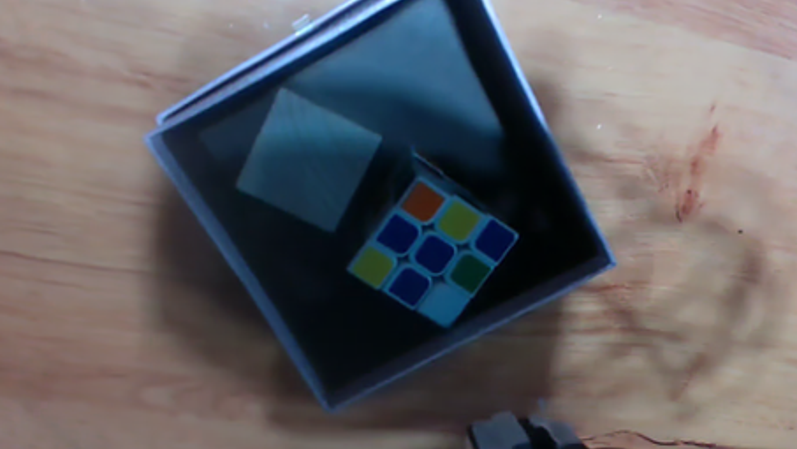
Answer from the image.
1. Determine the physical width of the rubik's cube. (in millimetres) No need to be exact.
about 55 mm
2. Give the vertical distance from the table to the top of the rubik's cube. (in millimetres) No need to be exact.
about 68 mm
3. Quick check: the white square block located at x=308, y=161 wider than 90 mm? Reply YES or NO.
NO
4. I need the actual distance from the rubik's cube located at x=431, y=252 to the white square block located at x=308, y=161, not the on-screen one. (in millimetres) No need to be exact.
about 67 mm
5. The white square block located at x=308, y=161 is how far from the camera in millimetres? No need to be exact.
about 344 mm
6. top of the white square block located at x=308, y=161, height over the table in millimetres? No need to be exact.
about 59 mm
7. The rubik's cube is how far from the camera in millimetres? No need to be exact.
about 351 mm
